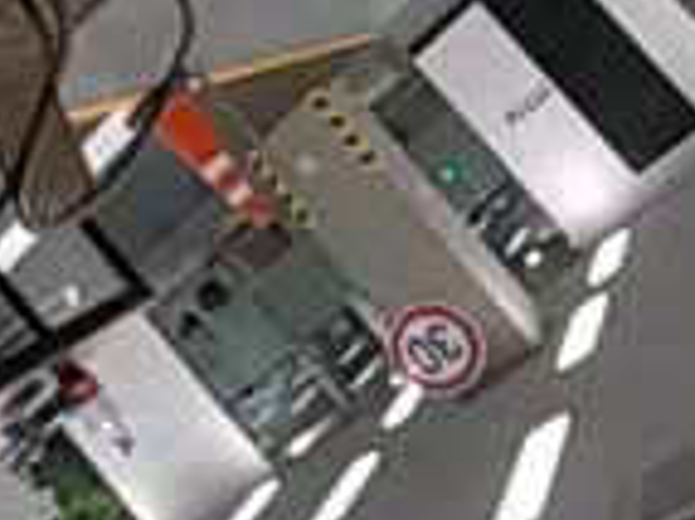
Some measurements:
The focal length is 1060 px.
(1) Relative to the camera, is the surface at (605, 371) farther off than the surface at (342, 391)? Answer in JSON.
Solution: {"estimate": false}
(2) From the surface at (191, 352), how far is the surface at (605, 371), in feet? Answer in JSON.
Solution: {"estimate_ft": 18}
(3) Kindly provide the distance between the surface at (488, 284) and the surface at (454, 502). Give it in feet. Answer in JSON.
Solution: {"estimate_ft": 7}
